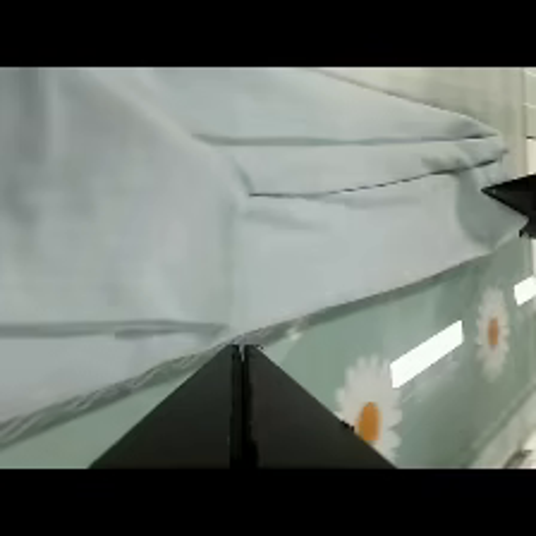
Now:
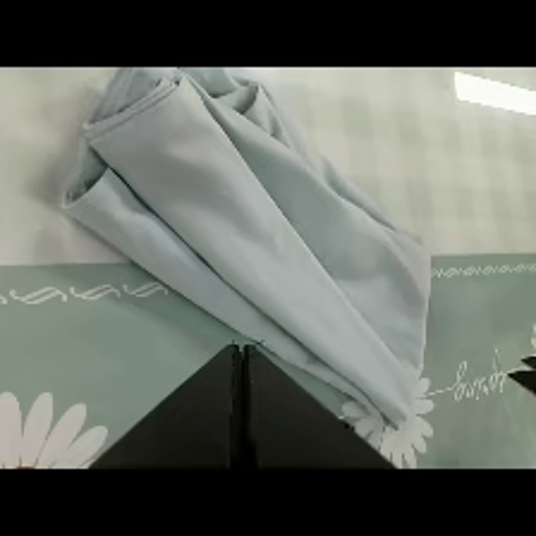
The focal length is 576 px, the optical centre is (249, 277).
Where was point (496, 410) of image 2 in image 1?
[449, 402]
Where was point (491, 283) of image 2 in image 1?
[450, 274]
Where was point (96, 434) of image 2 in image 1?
out of view
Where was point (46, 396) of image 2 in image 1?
out of view
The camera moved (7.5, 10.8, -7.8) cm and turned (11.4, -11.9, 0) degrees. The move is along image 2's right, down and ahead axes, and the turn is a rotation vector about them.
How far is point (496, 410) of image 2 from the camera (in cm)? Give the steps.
Match in image 1: (449, 402)
Lens distortion: small
With the camera's turn undone = (449, 402) rotated by (-11.4, 11.9, 0) degrees = (617, 551)
Shift in y = 551 - 410 = 141 px
Pixels from centre = 551 - 277 = 274 px
Depth = (focal length * move down - pixels from centre * move ahead) / shift = (576 * 10.8 - 274 * (-7.8)) / 141 = (6220.8 - (-2137.2)) / 141 = 8358 / 141 = 59.3 cm
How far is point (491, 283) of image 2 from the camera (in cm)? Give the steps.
Match in image 1: (450, 274)
Lens distortion: small
With the camera's turn undone = (450, 274) rotated by (-11.4, 11.9, 0) degrees = (603, 396)
Shift in y = 396 - 283 = 113 px
Pixels from centre = 396 - 277 = 119 px
Depth = (focal length * move down - pixels from centre * move ahead) / shift = (576 * 10.8 - 119 * (-7.8)) / 113 = (6220.8 - (-928.2)) / 113 = 7149 / 113 = 63.3 cm
